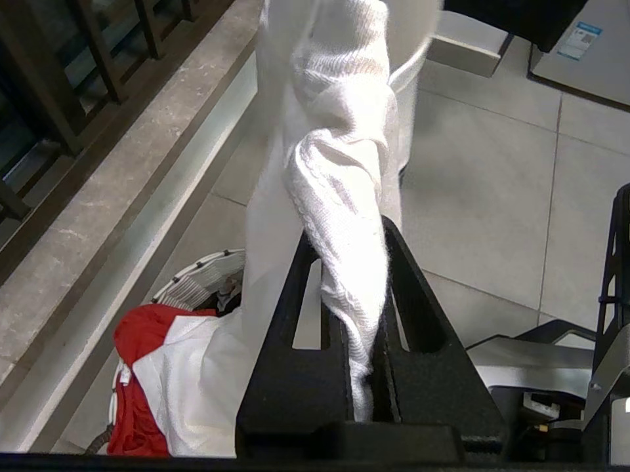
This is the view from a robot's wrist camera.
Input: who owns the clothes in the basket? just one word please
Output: unknown
Input: Need the closer of the surface at x=211, y=263 and the red cloth located at x=143, y=327 to the camera.
Output: The red cloth located at x=143, y=327.
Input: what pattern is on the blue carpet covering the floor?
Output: no carpet, it's plain grey tile
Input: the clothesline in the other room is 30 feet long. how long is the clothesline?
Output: the clothesline is 30 feet long.
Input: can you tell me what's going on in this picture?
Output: a black gripper is holding up a white knit garment above a tiled floor, with a basket of laundry off to the lower left.
